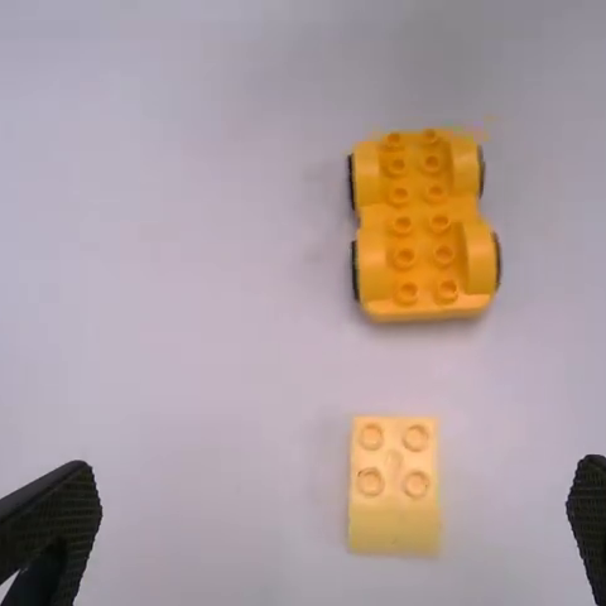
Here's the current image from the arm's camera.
grip width for the light-yellow block: 31 mm
physical length of the light-yellow block: 48 mm
